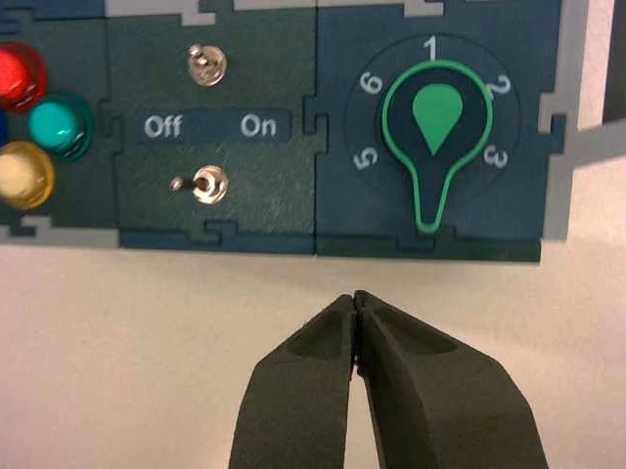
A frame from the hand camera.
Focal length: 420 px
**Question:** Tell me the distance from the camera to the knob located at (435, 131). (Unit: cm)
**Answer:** around 15.4 cm

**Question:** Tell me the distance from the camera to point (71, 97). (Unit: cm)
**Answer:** around 19.9 cm

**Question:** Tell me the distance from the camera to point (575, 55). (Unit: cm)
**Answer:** around 16.2 cm

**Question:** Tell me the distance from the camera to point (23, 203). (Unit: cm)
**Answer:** around 21.0 cm

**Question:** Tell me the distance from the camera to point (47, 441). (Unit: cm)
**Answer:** around 34.3 cm

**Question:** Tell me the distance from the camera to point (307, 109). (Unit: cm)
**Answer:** around 18.2 cm

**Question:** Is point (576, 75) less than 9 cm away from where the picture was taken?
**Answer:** nope

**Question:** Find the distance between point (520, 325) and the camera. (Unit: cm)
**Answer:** around 26.2 cm

